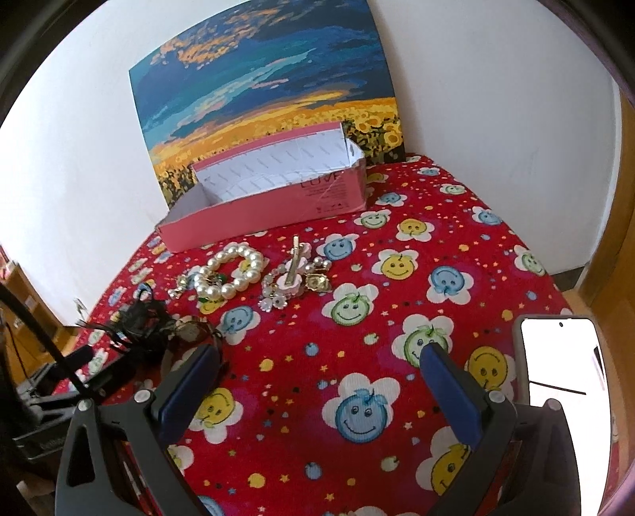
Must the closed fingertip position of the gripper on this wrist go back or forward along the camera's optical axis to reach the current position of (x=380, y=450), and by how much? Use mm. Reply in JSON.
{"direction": "back", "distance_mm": 39}

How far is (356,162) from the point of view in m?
0.235

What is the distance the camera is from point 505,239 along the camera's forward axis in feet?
0.557

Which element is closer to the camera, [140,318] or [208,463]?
[208,463]

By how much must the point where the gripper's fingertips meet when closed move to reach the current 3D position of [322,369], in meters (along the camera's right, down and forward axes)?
(0.001, 0.017, 0.003)

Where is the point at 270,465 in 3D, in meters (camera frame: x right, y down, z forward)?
(-0.024, 0.096, 0.093)

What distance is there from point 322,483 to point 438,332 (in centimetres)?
10.5

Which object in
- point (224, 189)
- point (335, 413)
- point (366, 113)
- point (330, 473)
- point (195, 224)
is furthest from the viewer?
point (224, 189)

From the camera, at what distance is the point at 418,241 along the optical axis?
0.647 feet

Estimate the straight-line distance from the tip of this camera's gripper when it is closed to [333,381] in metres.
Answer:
0.023

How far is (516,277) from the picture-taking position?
13.9 centimetres

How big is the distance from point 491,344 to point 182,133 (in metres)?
0.536

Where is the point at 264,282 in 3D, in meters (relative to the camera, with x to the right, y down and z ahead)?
(-0.044, 0.006, 0.199)

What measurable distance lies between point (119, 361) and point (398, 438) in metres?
0.179

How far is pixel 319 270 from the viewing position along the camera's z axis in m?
0.197

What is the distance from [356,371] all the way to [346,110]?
383 mm

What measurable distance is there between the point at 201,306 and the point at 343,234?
0.495 ft

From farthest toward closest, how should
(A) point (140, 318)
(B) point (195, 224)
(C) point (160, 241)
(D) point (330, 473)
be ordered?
(C) point (160, 241), (B) point (195, 224), (A) point (140, 318), (D) point (330, 473)

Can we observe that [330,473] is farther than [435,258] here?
No

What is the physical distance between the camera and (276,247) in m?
0.243

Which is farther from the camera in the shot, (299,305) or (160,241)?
(160,241)

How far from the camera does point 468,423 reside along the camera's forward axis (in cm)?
5.8

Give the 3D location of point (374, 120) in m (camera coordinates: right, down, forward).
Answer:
(0.092, -0.255, 0.336)

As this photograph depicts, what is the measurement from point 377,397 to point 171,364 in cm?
15.2

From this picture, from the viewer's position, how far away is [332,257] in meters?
0.211

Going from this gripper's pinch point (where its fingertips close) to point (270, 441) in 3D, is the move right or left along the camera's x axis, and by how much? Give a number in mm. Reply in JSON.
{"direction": "left", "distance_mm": 26}

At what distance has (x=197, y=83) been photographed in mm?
297
